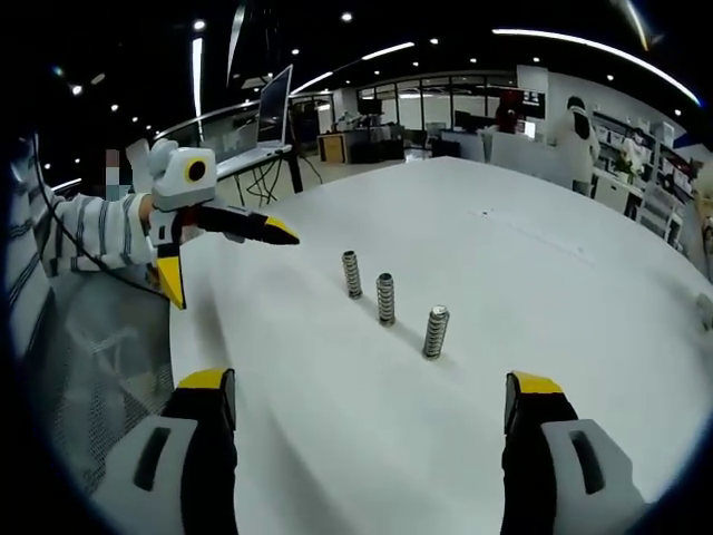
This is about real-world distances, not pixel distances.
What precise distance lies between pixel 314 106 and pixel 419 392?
21.279 feet

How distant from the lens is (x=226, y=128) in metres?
4.404

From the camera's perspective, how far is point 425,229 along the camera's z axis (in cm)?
40.2

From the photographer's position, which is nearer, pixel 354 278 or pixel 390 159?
pixel 354 278

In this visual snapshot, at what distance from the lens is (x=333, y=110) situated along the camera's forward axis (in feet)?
16.779

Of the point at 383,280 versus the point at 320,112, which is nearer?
the point at 383,280

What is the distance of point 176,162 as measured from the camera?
15.8cm

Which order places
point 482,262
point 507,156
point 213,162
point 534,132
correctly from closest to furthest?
point 213,162 < point 482,262 < point 507,156 < point 534,132

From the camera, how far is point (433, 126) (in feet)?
15.086

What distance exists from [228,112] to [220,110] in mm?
261

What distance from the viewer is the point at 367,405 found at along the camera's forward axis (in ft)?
0.554

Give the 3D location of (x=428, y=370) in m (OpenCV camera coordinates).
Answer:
(0.055, 0.086, 0.189)

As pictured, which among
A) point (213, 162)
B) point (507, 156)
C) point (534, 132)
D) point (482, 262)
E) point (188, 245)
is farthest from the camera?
point (534, 132)

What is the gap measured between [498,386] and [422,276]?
0.167 m

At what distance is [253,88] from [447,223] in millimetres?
6535

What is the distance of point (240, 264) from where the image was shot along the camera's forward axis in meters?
0.364

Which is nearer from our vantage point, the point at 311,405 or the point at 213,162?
the point at 311,405

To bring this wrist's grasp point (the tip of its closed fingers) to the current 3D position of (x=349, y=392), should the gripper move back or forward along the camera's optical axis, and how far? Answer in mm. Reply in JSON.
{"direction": "forward", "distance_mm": 54}

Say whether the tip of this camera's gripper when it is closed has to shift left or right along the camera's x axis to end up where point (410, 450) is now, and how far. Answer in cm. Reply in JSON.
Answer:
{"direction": "right", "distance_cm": 2.8}

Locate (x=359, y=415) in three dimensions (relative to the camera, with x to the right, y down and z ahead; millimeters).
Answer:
(-5, 112, 162)

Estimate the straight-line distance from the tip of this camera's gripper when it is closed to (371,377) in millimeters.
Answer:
71

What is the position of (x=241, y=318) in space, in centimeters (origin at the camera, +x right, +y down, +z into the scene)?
(-15.4, 5.7, 26.0)

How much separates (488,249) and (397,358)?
24.0 cm

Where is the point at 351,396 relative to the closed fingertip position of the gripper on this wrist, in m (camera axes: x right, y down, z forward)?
(-0.016, 0.041, 0.051)

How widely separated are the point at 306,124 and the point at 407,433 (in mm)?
6276

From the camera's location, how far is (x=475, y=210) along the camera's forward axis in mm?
464

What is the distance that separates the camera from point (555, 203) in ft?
1.665
